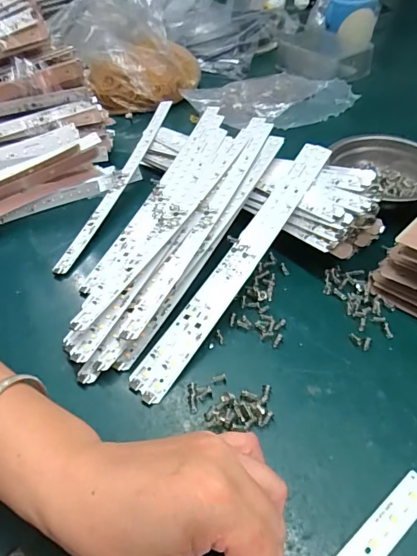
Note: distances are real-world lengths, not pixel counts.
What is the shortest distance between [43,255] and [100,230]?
61 millimetres

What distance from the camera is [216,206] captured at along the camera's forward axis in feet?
1.276

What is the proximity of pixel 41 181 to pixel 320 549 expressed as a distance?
0.425 meters

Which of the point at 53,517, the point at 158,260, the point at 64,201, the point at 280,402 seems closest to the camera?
the point at 53,517

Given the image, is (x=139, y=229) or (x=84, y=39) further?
(x=84, y=39)

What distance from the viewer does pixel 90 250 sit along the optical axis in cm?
41.1

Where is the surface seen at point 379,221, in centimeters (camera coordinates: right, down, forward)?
(16.9, -5.6, 40.9)

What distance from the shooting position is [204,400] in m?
0.301

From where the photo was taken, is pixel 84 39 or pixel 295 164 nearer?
pixel 295 164

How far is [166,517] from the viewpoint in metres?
0.179

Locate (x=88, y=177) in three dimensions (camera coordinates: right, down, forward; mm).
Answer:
(-143, -120, 495)

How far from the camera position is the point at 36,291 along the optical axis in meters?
0.383

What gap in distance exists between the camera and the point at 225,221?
1.265ft

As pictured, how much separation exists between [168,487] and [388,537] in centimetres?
14.1

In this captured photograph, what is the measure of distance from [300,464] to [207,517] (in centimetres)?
11.1

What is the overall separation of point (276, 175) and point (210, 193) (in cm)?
6.7

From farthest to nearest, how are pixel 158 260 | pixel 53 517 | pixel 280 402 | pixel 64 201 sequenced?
pixel 64 201
pixel 158 260
pixel 280 402
pixel 53 517

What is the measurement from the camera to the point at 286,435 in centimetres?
28.2

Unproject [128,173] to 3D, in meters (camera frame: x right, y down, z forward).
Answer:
(-0.092, -0.120, 0.474)

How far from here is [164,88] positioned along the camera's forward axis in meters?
0.615

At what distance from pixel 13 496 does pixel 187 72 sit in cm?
61.5

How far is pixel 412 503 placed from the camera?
248mm
